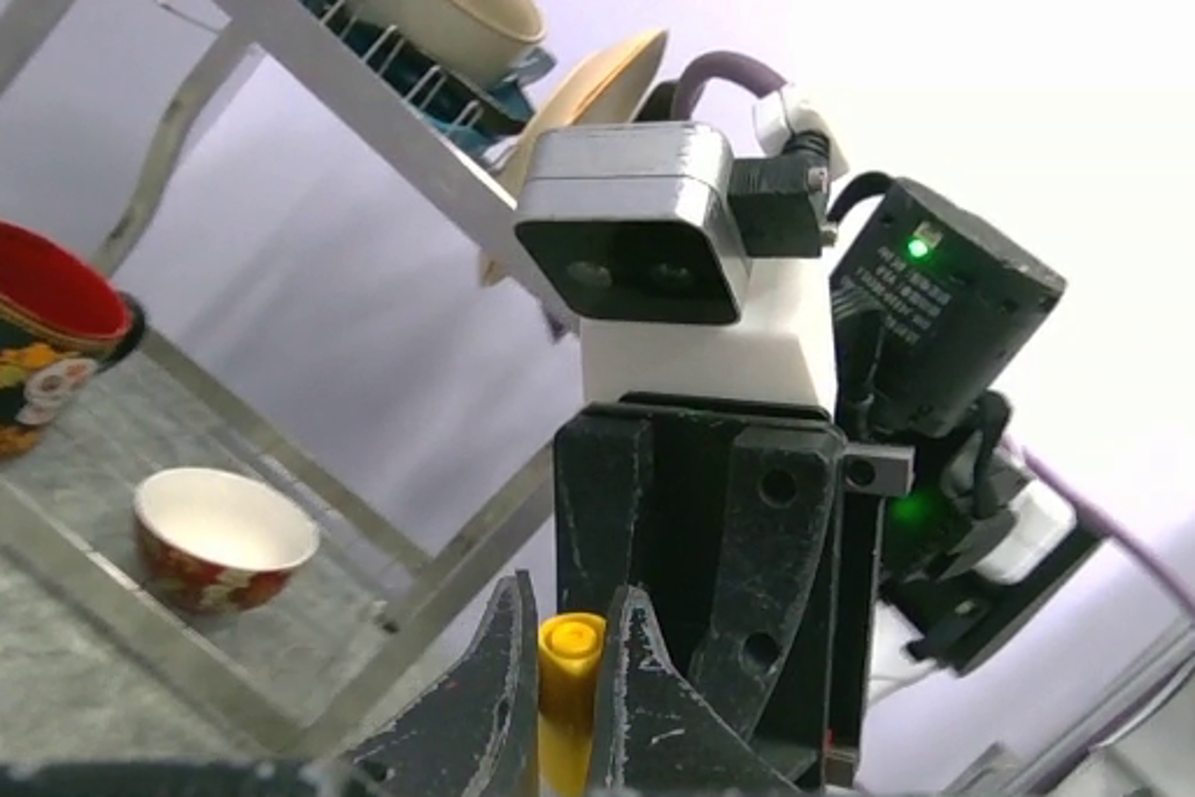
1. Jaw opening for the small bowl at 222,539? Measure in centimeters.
around 11.2 cm
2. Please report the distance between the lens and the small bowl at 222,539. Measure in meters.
around 0.623 m
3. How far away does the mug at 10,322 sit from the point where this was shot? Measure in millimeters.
around 518 mm
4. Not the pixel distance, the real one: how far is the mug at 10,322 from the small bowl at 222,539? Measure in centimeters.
around 18.3 cm
